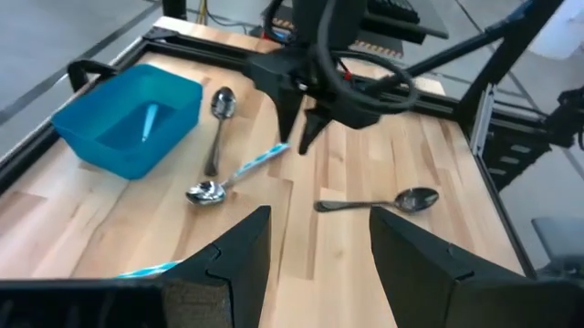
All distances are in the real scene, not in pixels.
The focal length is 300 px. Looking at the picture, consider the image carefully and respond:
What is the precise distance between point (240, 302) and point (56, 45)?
2.595 m

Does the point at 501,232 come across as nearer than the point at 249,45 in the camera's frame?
Yes

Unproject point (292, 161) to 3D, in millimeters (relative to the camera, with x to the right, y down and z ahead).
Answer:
(-4, -9, 499)

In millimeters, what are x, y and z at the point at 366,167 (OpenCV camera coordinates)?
(127, 1, 525)

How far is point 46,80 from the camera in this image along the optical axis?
1713 millimetres

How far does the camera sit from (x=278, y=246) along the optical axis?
39.1cm

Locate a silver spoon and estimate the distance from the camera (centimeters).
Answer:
[221, 117], 53.4 centimeters

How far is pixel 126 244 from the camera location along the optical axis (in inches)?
13.93

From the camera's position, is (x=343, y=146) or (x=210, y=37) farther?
(x=210, y=37)

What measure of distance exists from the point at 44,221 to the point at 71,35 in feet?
7.654

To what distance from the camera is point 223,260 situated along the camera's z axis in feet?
0.214

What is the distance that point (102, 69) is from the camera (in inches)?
20.47

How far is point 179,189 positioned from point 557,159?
268.3cm

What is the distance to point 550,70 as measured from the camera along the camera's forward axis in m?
3.192

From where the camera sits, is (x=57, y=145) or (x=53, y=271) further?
(x=57, y=145)

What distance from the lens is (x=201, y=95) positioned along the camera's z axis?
1.573 feet

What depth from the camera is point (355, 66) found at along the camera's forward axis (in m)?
0.754

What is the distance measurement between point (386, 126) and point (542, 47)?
13.298ft
